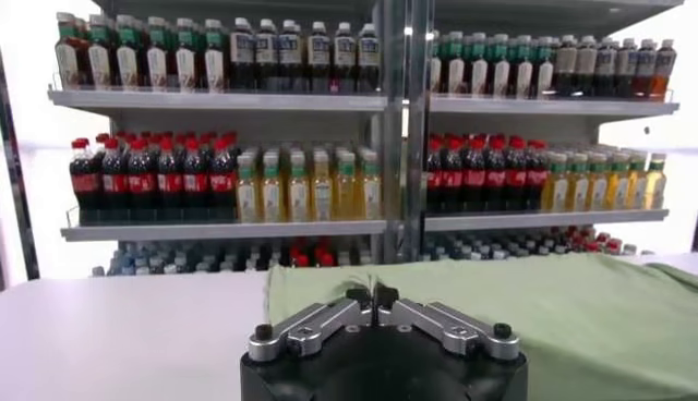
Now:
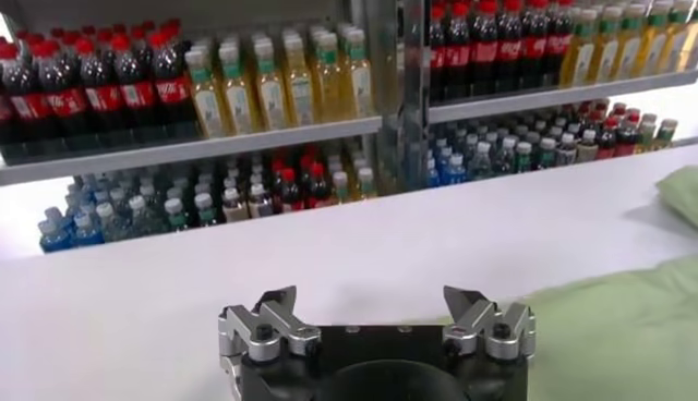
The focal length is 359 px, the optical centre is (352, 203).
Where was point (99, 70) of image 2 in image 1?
[172, 162]
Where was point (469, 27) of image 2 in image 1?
[461, 158]
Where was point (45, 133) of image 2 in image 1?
[117, 204]
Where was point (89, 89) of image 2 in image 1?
[161, 175]
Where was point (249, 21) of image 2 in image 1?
[289, 138]
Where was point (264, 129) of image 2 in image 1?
[288, 220]
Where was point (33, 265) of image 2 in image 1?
[115, 281]
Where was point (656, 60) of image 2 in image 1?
[624, 198]
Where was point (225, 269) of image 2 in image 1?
[249, 297]
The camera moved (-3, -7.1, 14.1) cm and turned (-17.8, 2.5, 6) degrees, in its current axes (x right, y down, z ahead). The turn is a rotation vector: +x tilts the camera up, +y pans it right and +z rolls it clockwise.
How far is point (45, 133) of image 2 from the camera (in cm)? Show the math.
In image 1: (117, 204)
Lens distortion: small
Corrected for the turn = (117, 204) rotated by (17.8, -2.5, -6) degrees = (80, 115)
Shift in x = 80 - 45 = 35 px
Pixels from centre = 80 - 352 = -272 px
Depth = (focal length * move right - pixels from centre * move ahead) / shift = (359 * (-3) - (-272) * 14.1) / 35 = (-1077 - (-3835.2)) / 35 = 2758.2 / 35 = 78.8 cm
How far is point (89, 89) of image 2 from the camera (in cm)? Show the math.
In image 1: (161, 175)
Lens distortion: small
Corrected for the turn = (161, 175) rotated by (17.8, -2.5, -6) degrees = (118, 78)
Shift in x = 118 - 89 = 29 px
Pixels from centre = 118 - 352 = -234 px
Depth = (focal length * move right - pixels from centre * move ahead) / shift = (359 * (-3) - (-234) * 14.1) / 29 = (-1077 - (-3299.4)) / 29 = 2222.4 / 29 = 76.6 cm
